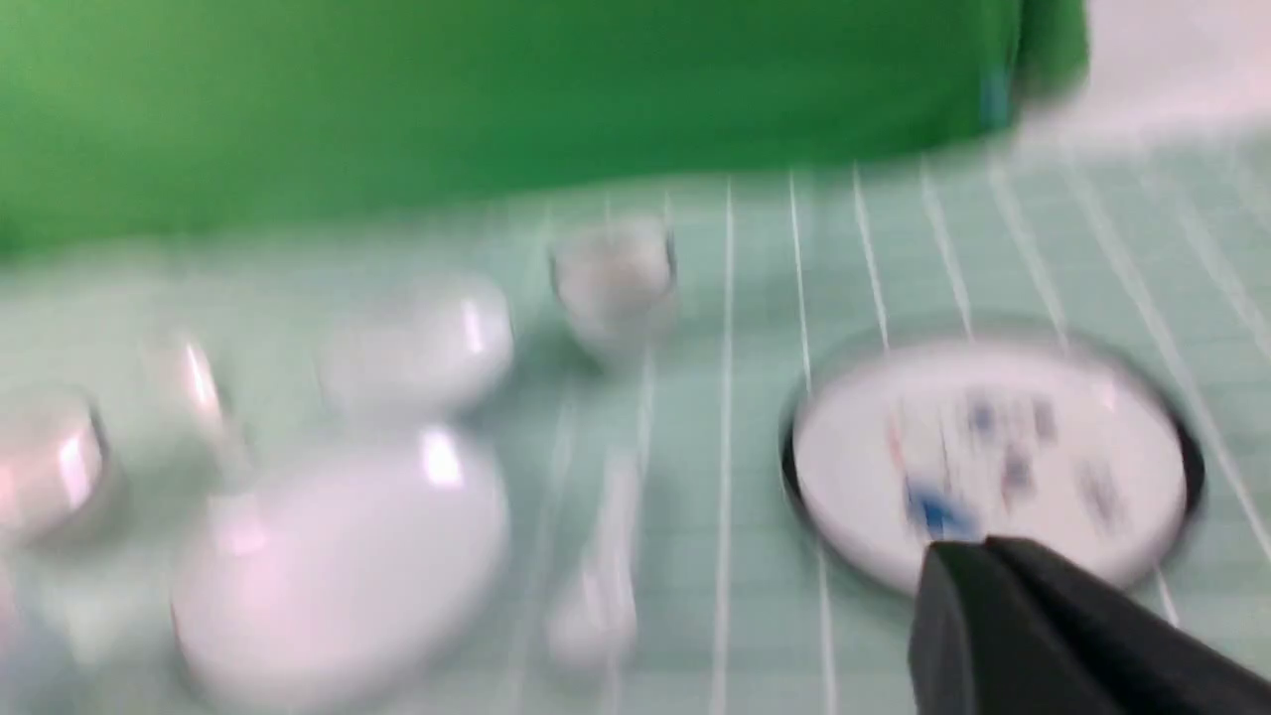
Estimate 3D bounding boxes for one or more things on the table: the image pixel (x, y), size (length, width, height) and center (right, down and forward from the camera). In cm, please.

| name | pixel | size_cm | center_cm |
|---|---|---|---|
| white plate | [354, 565] | [16.8, 14.3, 1.8] | [-14.7, 10.0, 46.1] |

